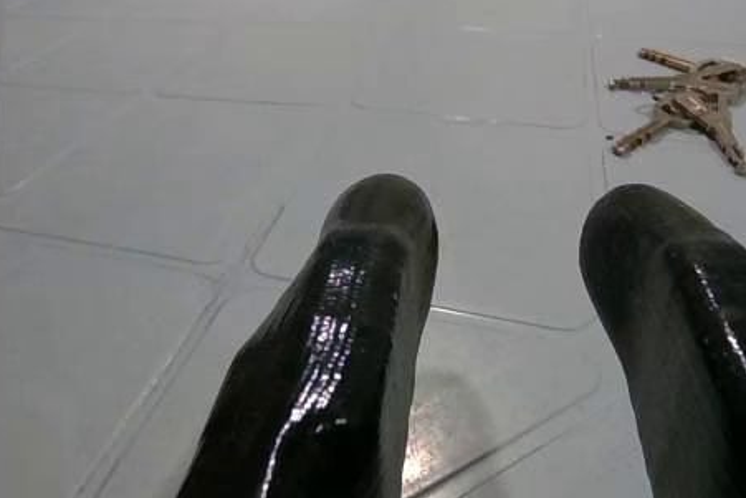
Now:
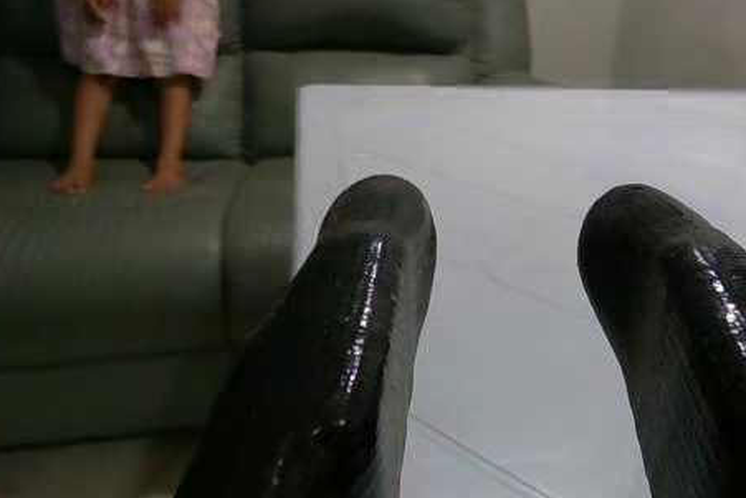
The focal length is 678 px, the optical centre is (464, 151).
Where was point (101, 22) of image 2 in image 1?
out of view
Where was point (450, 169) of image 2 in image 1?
[140, 12]
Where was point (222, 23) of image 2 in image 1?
out of view
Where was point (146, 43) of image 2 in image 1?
out of view
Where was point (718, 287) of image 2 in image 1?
on the gripper
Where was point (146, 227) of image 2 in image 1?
out of view
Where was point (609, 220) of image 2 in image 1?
on the gripper
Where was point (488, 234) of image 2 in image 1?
[169, 57]
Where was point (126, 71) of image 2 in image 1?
out of view
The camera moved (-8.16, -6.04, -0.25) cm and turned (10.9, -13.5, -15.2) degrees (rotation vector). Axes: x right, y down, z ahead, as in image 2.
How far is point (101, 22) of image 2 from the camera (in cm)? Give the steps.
Match in image 1: out of view, so can't triangulate
Depth by eye ≈ 121.0 cm
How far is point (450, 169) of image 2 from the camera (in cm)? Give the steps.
Match in image 1: (140, 12)
Lens distortion: small
With the camera's turn undone = (140, 12) rotated by (-10.9, 13.5, 15.2) degrees = (350, 95)
Shift in x = 350 - 450 = -100 px
Pixels from centre = 350 - 464 = -114 px
Depth = (focal length × move right - pixels from centre × move ahead) / shift = (678 × (-8.16) - (-114) × (-0.25)) / (-100) = (-5532.48 - 28.5) / (-100) = -5560.98 / (-100) = 55.6 cm
